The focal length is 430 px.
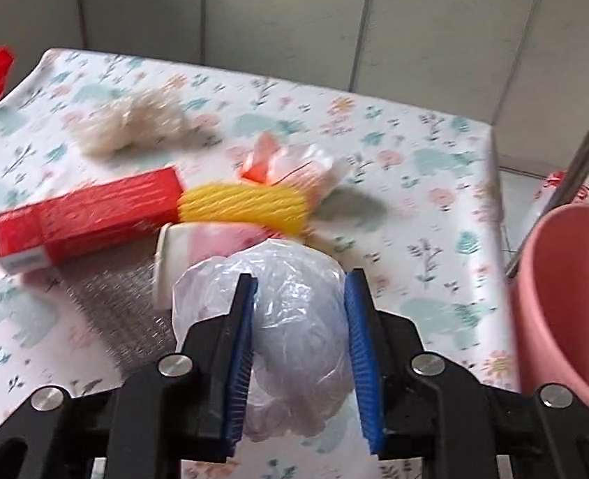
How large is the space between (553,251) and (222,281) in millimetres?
348

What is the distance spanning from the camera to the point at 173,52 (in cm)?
103.8

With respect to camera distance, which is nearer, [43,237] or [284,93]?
[43,237]

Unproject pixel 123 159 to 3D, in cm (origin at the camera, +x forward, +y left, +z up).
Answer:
(34.0, 14.5, 6.4)

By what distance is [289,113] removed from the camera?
1.317ft

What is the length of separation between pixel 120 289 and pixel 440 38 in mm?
929

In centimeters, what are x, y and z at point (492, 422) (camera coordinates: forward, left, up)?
(6.6, -3.5, -3.4)

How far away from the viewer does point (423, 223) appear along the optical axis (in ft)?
1.071

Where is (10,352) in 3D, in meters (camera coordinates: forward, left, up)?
(0.216, 0.171, -0.075)

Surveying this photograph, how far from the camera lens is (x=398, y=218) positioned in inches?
12.92

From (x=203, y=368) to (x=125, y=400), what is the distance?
0.062ft

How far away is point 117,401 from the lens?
70 millimetres

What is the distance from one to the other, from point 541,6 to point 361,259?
0.884 meters

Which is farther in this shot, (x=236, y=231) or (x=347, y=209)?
(x=347, y=209)

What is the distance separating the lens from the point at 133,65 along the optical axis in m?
0.426

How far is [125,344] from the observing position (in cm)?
23.1

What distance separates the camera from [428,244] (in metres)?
0.313

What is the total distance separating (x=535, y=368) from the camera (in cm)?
26.1

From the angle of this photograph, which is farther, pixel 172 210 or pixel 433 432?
pixel 172 210

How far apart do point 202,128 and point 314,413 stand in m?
0.315

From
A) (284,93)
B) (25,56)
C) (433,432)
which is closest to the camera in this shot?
(433,432)

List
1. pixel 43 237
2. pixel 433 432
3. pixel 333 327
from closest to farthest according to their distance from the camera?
1. pixel 433 432
2. pixel 333 327
3. pixel 43 237

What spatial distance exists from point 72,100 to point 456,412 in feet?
1.471
